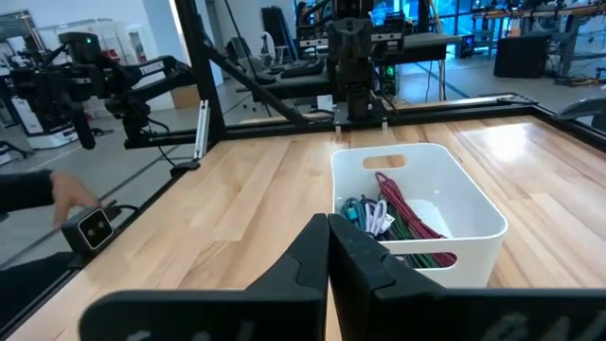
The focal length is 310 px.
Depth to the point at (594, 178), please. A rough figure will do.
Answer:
about 41 centimetres
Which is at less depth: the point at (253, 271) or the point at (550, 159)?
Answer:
the point at (253, 271)
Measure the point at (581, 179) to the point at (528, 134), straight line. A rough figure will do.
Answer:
about 18 centimetres
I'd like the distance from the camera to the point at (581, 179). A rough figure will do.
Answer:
about 41 centimetres
